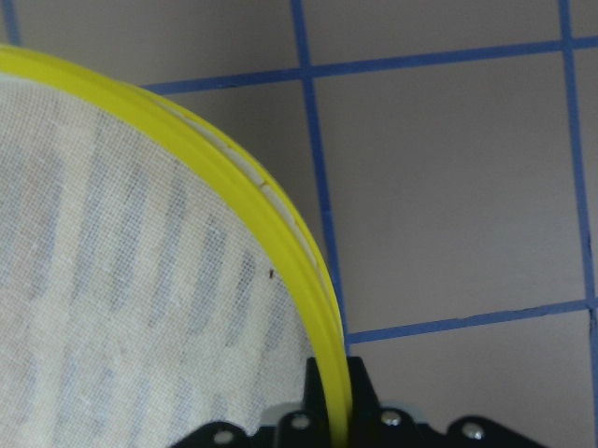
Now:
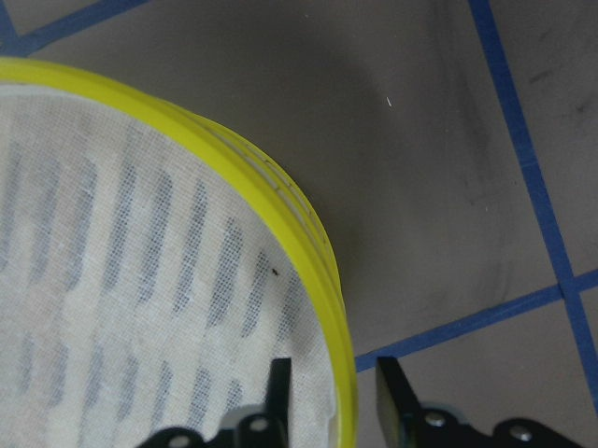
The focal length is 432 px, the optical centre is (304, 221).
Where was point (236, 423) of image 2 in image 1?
on the gripper
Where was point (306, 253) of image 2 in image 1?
moved
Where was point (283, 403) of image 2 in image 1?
on the gripper
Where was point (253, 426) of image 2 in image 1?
on the gripper
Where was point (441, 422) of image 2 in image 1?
on the gripper
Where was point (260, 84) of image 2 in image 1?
out of view
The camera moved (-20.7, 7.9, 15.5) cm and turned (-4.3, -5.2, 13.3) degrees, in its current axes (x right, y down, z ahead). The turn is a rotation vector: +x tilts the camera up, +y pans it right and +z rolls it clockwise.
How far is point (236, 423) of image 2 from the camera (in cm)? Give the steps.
Match in image 1: it moves with the camera, so can't triangulate
Estimated depth ≈ 11.3 cm
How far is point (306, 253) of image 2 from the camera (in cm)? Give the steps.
Match in image 1: it moved, so can't triangulate
Estimated depth ≈ 12.3 cm
